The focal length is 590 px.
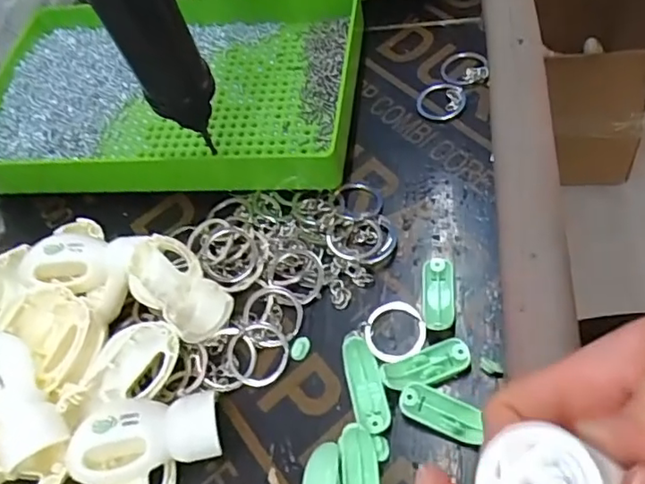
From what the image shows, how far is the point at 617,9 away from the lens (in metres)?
1.149

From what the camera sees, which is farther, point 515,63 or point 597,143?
point 597,143

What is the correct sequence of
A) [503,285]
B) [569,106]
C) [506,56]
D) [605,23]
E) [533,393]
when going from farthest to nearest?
[605,23] → [569,106] → [506,56] → [503,285] → [533,393]

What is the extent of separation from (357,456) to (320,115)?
19.2cm

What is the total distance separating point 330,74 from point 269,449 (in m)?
0.218

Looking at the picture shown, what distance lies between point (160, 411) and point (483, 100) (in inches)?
9.69

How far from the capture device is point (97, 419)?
27.1cm

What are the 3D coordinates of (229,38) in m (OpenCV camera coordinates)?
(-0.065, -0.142, 0.406)

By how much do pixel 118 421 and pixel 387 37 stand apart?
286mm

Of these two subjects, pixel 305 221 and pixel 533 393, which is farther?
pixel 305 221

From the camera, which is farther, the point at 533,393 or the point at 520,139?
the point at 520,139

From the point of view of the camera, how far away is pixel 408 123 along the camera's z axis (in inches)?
13.96

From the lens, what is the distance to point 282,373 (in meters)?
0.292

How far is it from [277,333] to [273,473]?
0.208ft

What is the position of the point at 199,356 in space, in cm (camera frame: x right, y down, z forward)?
(-6.0, 5.6, 30.0)

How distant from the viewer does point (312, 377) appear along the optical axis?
288 mm

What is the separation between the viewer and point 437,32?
1.274ft

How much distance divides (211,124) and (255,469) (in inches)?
7.99

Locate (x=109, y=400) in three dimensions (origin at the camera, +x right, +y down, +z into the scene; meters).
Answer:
(-0.099, 0.073, 0.288)

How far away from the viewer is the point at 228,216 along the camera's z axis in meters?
0.340

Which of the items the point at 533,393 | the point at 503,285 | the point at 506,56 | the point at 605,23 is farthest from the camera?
the point at 605,23

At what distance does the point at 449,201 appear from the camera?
0.320m

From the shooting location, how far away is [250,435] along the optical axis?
281 mm
